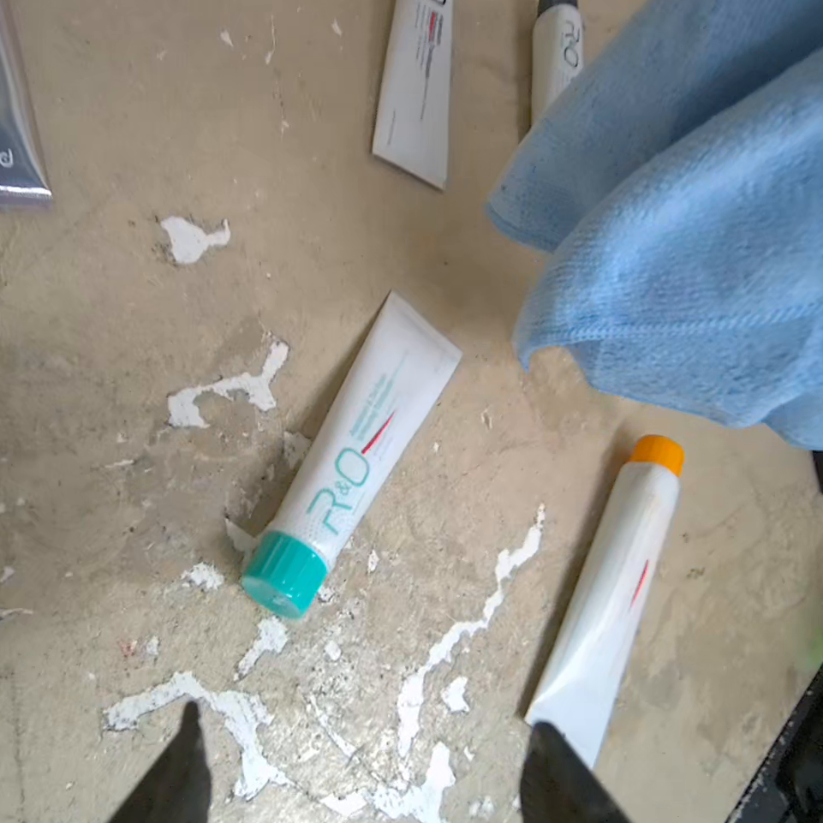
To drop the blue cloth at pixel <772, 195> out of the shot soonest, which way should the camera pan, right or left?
left
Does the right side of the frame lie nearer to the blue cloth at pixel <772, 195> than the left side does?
yes
